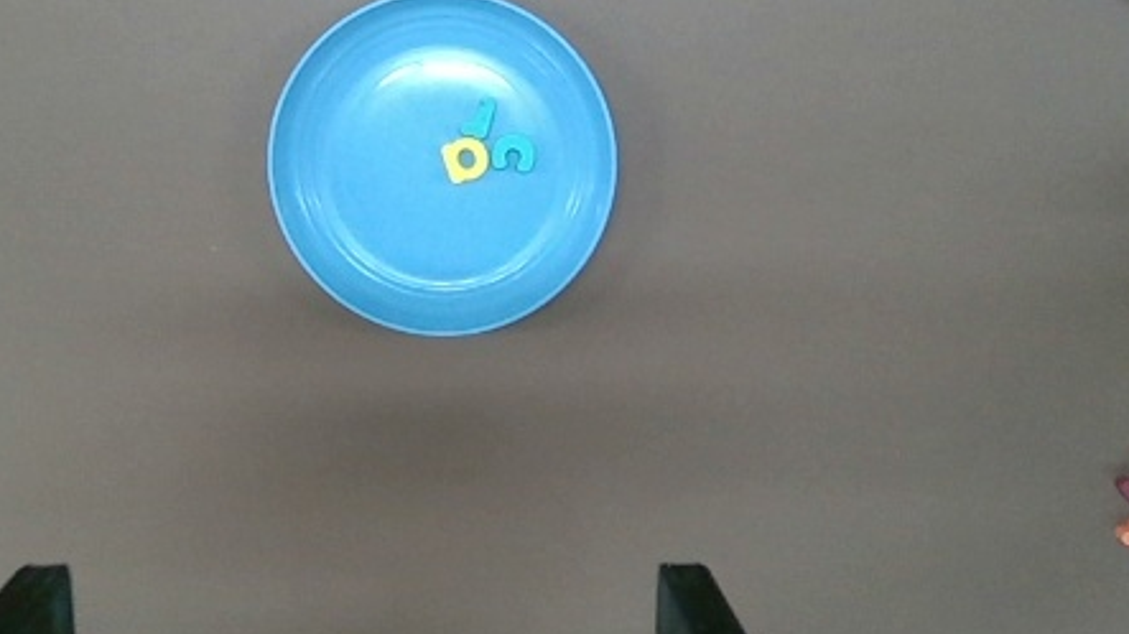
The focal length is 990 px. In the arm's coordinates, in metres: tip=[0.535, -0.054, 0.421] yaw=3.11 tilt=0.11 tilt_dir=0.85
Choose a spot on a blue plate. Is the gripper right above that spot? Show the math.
Blue plate: at (442, 138)
Spot straight below the gripper: (465, 192)
Error right in the image ≈ -0.013 m
Error up in the image ≈ 0.032 m
Image right, in the arm's axes = (cos(yaw), sin(yaw)) = (cos(3.11), sin(3.11)) = (-1.000, 0.032)
Image up, in the arm's axes = (-sin(yaw), cos(yaw)) = (-0.032, -1.000)
Move = error right · image right + error up · image up = -0.013 · (-1.000, 0.032) + 0.032 · (-0.032, -1.000) = (0.012, -0.032) m
Target = tip + move = (0.535, -0.054) + (0.012, -0.032) = (0.547, -0.086) m
Distance to move = √(0.012² + (-0.032)²) = 0.034 m
Lined up (within 0.02 m)? 0.034 ≥ 0.02, so no
